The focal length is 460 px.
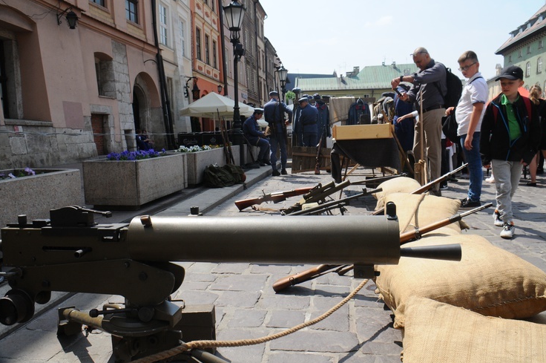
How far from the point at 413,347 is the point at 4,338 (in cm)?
240

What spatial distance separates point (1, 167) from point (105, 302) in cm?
774

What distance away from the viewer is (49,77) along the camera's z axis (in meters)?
12.0

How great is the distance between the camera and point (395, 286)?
8.22ft

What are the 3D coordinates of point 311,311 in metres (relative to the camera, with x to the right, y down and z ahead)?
(0.27, 0.89, 3.14)

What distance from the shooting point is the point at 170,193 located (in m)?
7.85

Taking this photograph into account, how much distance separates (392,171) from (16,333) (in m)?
7.22

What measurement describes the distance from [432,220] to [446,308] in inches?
63.9

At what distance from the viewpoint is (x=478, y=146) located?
6.23m

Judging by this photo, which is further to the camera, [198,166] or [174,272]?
[198,166]

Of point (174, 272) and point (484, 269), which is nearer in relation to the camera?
point (174, 272)

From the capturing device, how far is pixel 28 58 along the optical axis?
1161 centimetres

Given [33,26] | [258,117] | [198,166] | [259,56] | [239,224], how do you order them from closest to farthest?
[239,224], [198,166], [33,26], [258,117], [259,56]

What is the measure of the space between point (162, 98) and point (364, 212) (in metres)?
15.3

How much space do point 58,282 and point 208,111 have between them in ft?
54.1

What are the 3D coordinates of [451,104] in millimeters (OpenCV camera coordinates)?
(2878, -1245, 7420)

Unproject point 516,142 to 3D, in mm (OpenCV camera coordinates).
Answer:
(2675, -432, 5047)

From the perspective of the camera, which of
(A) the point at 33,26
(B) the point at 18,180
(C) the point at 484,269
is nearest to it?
(C) the point at 484,269

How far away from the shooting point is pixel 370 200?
7.72 metres

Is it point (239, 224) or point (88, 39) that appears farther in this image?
point (88, 39)

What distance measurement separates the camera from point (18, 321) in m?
1.74

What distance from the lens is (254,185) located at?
1044 cm

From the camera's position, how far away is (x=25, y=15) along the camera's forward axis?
36.7ft
